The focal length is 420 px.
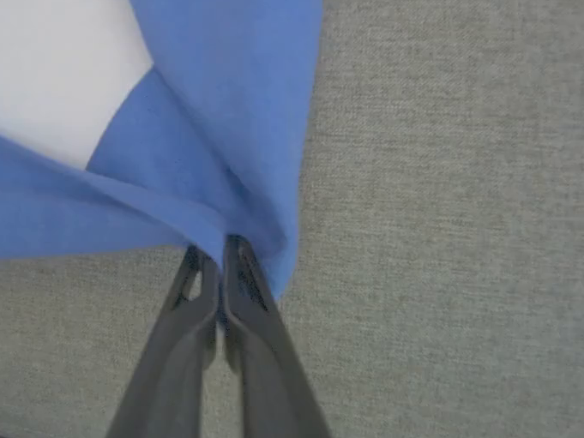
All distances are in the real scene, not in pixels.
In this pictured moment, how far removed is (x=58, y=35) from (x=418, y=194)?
0.139 metres

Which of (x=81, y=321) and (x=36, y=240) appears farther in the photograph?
(x=81, y=321)

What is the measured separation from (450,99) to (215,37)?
0.076 metres

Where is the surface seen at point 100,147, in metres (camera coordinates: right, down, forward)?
(-0.067, -0.025, 0.139)

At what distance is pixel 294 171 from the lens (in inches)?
5.01

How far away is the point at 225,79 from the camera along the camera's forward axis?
4.97 inches

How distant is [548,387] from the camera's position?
141 mm

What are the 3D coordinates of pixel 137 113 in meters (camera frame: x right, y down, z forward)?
(-0.052, -0.036, 0.138)

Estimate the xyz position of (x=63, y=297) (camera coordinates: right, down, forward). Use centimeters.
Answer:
(-8.7, 3.1, 15.1)

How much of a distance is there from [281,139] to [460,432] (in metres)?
0.104

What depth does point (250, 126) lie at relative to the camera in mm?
124

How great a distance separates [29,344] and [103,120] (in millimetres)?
94

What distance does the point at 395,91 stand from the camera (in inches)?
5.60

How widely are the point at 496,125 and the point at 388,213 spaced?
0.135 ft

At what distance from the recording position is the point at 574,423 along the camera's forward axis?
140 millimetres

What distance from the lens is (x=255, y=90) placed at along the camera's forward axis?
124 mm

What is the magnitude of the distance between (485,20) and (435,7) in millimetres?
15

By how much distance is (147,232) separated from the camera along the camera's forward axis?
12.6cm

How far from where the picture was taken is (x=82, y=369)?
0.494ft
